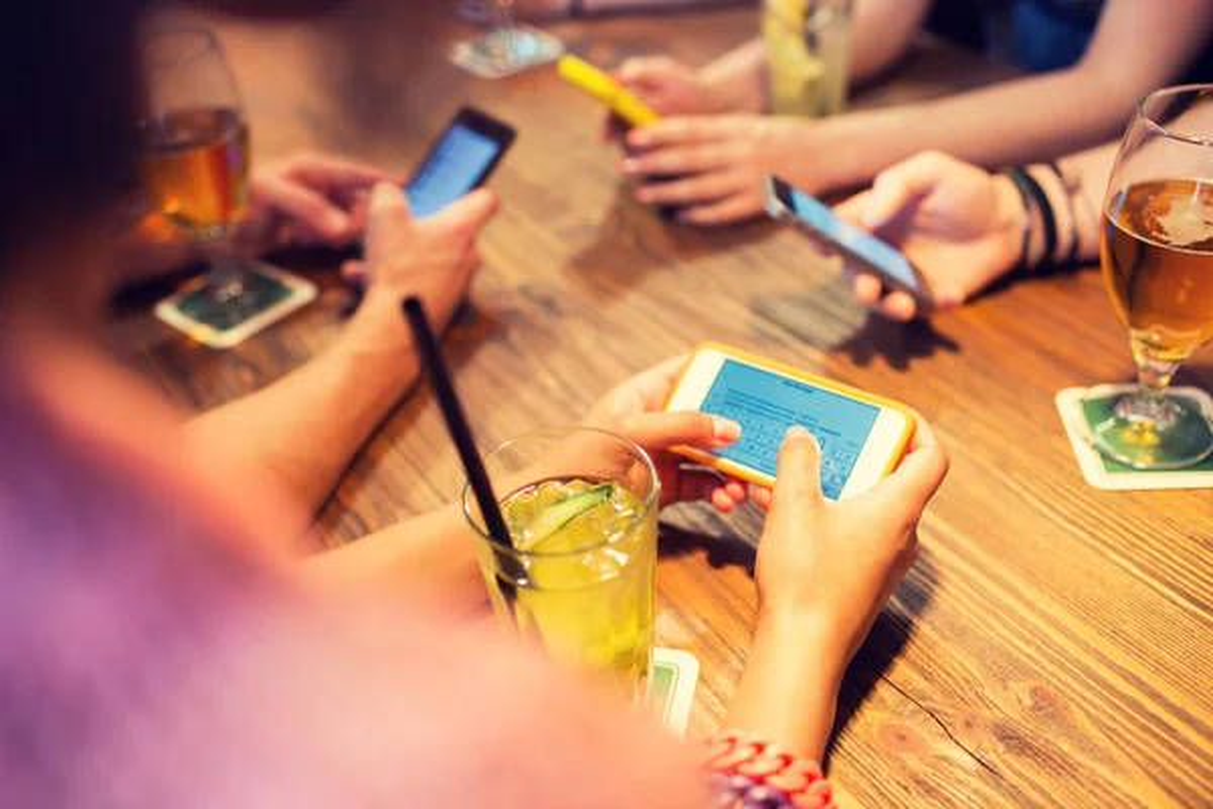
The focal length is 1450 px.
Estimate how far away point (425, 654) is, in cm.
47.9
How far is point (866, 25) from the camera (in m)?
1.09
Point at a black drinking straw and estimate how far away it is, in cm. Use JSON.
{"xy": [455, 419], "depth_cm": 51.1}
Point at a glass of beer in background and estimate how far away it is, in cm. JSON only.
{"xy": [197, 148], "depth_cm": 84.5}
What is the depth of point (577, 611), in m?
0.56
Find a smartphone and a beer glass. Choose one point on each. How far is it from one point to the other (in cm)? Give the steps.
Smartphone: at (787, 405), depth ≈ 69.2 cm
Beer glass: at (1163, 272), depth ≈ 66.0 cm
Offset in the image plane ≈ 17.8 cm
Depth offset = 69.2 − 66.0 = 3.2 cm
Straight-line distance = √(offset in the image plane² + depth offset²) = √(17.8² + 3.2²) = 18.1 cm
